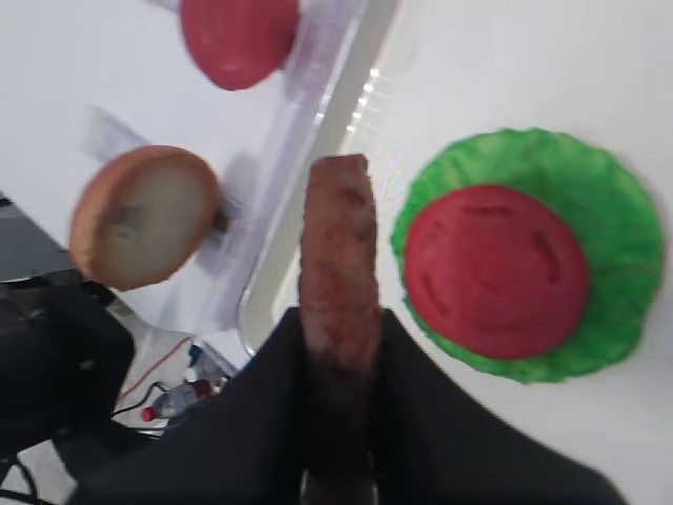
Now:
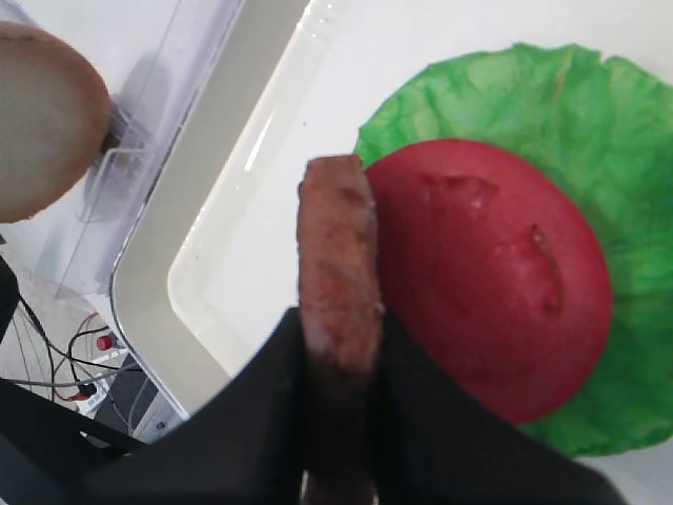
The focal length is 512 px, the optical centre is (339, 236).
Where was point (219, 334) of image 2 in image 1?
hidden
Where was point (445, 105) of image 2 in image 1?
[465, 167]
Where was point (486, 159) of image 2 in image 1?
[496, 196]
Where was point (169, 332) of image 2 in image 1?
hidden
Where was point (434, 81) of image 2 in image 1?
[456, 152]
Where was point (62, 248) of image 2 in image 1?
[176, 304]
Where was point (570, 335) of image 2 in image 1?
[563, 293]
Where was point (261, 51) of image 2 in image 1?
[332, 144]
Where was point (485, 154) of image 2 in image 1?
[495, 193]
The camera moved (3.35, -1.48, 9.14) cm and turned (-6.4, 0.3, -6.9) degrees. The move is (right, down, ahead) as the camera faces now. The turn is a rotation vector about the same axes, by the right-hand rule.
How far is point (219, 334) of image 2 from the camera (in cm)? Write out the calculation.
Match in image 1: hidden, so can't triangulate
Depth ≈ 24.6 cm
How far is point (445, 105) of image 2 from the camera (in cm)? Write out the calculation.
Match in image 1: (465, 167)
Lens distortion: small
Corrected for the turn = (465, 167) rotated by (6.4, -0.3, 6.9) degrees = (476, 124)
Disparity in x = 476 - 445 = 31 px
Pixels from centre = 476 - 339 = 137 px
Depth = (focal length * move right - pixels from centre * move ahead) / disparity = (512 * 3.35 - 137 * 9.14) / 31 = (1715.2 - 1252.18) / 31 = 463.02 / 31 = 14.9 cm
